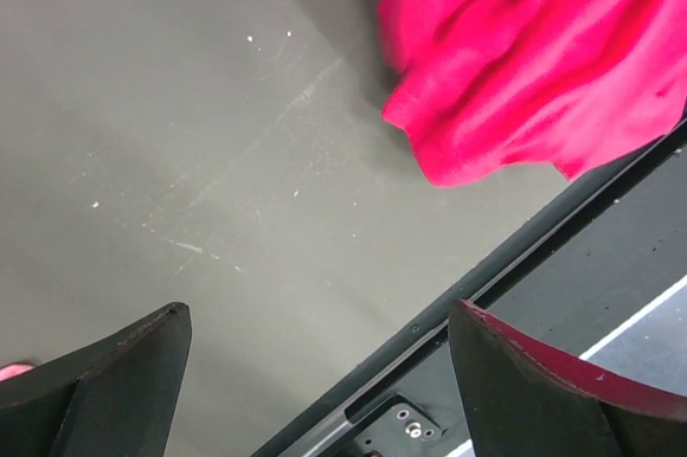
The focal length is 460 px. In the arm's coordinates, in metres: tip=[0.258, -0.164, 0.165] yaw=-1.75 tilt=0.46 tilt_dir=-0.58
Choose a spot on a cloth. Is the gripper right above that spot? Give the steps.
Cloth: pixel (557, 65)
Where the gripper would land: (272, 178)
Gap right in the image ~ 0.134 m
Gap up in the image ~ 0.066 m
Image right, in the arm's axes = (cos(yaw), sin(yaw)) = (cos(-1.75), sin(-1.75)) = (-0.178, -0.984)
Image up, in the arm's axes = (-sin(yaw), cos(yaw)) = (0.984, -0.178)
Move = gap right * image right + gap up * image up = 0.134 * (-0.178, -0.984) + 0.066 * (0.984, -0.178) = (0.041, -0.144) m
Goal = tip + move = (0.258, -0.164) + (0.041, -0.144) = (0.299, -0.308) m
Distance to move = sqrt(0.041**2 + (-0.144)**2) = 0.150 m
Lined up (within 0.02 m)? 0.150 >= 0.02, so no
